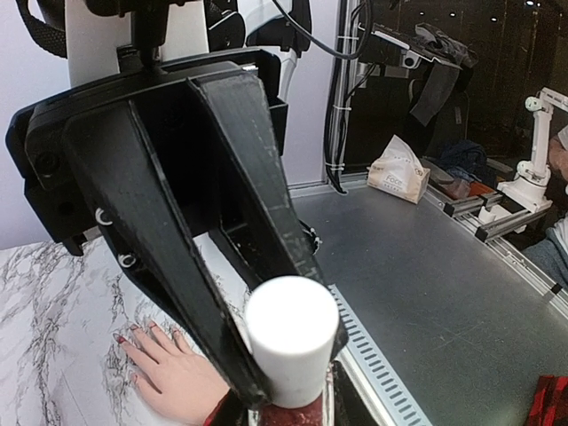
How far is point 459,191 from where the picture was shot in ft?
3.60

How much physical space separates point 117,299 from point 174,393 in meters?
0.21

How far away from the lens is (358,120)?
2.605ft

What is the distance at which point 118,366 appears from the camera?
309 mm

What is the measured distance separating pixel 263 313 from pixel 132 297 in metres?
0.45

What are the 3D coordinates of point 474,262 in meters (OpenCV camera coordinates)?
(0.365, 0.086, 0.512)

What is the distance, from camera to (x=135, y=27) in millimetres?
62

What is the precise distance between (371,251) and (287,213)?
19.49 inches

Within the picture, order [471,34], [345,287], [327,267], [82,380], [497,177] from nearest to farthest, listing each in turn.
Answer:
[82,380] < [345,287] < [327,267] < [497,177] < [471,34]

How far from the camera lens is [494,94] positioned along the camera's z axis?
2.42 meters

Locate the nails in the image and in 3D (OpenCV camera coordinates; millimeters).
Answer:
[120,337], at (-215, 151, 320)

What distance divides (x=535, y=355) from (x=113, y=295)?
671 millimetres

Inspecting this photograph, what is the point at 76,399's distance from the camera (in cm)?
25.7

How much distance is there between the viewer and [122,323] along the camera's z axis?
368 mm

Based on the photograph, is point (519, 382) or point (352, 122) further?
point (352, 122)

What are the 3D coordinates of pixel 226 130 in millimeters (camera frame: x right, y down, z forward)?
(-15, -21, 70)

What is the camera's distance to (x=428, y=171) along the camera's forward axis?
2.230ft

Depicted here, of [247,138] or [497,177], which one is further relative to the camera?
[497,177]
